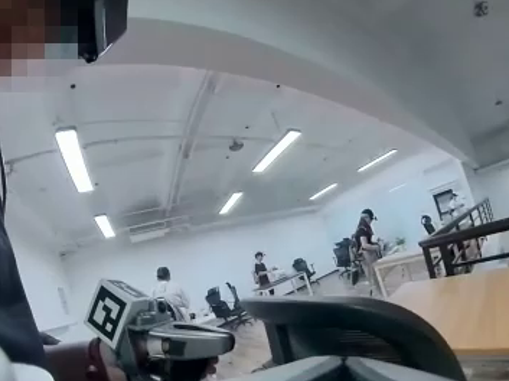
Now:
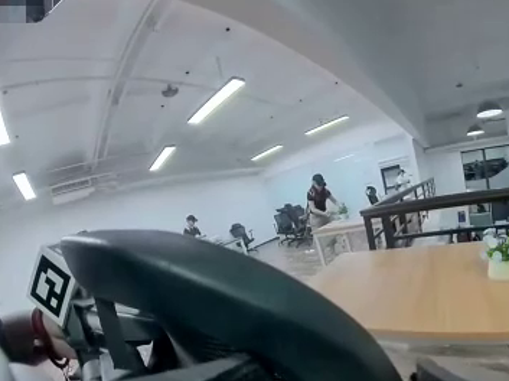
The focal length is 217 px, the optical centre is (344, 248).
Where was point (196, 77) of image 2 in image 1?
[256, 131]
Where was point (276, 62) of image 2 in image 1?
[324, 110]
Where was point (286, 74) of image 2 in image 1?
[334, 119]
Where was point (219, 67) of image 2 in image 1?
[276, 121]
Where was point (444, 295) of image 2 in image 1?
[501, 316]
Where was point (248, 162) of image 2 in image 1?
[307, 201]
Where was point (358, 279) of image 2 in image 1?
[421, 306]
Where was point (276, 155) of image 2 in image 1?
[332, 192]
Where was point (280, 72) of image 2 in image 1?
[328, 118]
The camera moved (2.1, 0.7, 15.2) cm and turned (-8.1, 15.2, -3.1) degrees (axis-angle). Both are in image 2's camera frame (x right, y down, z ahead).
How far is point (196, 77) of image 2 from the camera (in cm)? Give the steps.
Match in image 1: (256, 131)
Lens distortion: too large to triangulate
Estimated depth: about 259.1 cm
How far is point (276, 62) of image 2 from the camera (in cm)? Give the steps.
Match in image 1: (324, 110)
Lens distortion: too large to triangulate
Estimated depth: about 298.9 cm
